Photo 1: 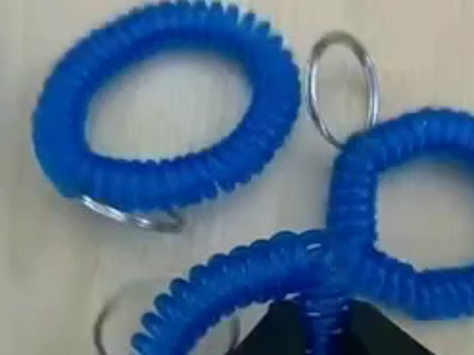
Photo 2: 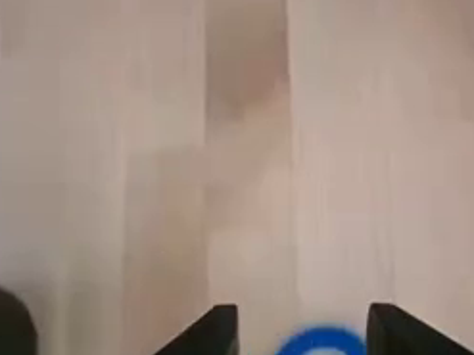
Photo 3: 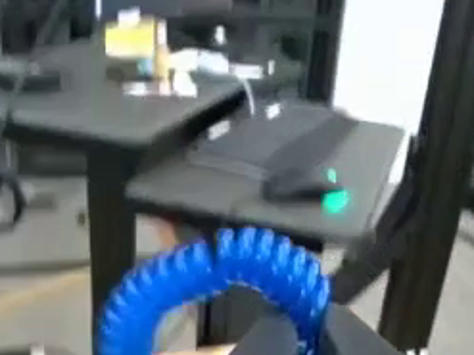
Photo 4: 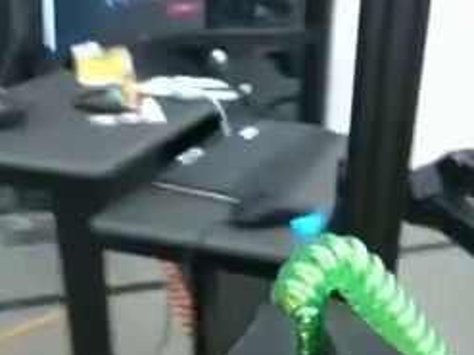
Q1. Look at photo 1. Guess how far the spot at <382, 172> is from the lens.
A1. about 13.1 centimeters

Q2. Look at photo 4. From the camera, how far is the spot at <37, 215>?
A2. about 312.9 centimeters

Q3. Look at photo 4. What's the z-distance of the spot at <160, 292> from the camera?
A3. about 242.6 centimeters

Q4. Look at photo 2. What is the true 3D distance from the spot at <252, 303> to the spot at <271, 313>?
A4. about 1.1 centimeters

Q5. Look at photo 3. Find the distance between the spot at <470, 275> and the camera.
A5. about 251.5 centimeters

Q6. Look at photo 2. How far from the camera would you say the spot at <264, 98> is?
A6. about 33.3 centimeters

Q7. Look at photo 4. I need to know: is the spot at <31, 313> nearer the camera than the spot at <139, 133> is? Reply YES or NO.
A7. NO

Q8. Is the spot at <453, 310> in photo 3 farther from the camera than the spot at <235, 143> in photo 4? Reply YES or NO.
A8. YES

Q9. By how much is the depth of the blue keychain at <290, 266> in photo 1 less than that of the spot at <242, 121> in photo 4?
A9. 117.2 centimeters

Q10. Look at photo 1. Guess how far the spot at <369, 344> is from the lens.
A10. about 8.5 centimeters

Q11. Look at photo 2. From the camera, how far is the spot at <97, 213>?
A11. about 34.8 centimeters

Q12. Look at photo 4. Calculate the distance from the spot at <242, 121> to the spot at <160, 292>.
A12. about 131.9 centimeters

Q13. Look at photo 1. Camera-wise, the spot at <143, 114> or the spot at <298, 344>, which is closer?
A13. the spot at <298, 344>

